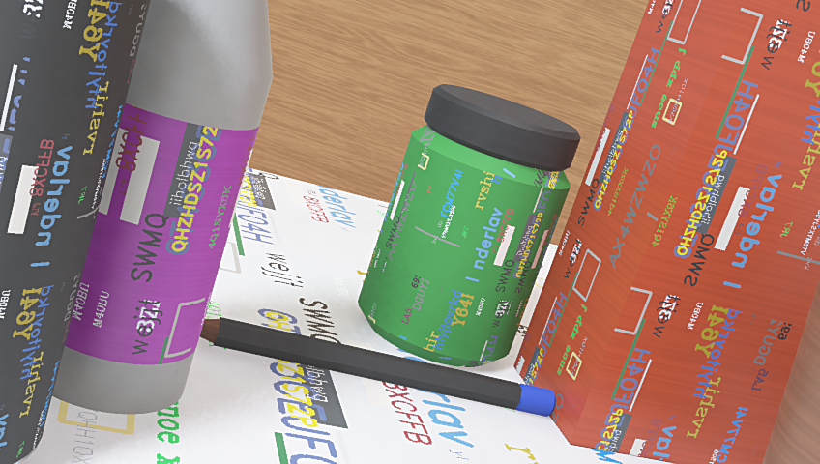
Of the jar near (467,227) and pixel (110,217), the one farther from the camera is the jar near (467,227).
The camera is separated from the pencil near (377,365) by 0.349 m.
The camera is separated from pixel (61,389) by 0.275 m.
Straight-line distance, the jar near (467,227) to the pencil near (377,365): 0.059 m.
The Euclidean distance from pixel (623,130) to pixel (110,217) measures 0.185 m.
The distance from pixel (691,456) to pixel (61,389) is 0.215 m.
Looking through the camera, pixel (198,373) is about 0.317 m away.
